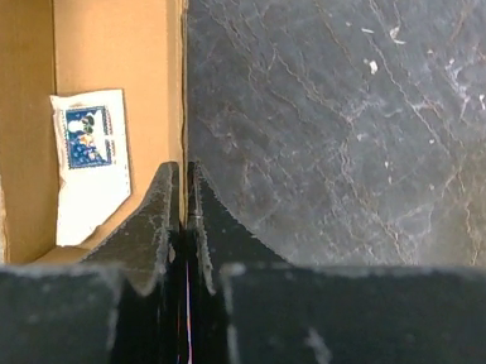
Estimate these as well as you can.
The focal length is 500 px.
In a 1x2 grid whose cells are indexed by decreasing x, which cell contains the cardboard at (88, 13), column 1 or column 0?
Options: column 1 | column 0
column 1
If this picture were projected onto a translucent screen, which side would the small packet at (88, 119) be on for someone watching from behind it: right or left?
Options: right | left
right
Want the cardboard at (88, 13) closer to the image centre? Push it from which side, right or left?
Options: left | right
left
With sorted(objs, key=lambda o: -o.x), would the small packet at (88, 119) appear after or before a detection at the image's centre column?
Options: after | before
after
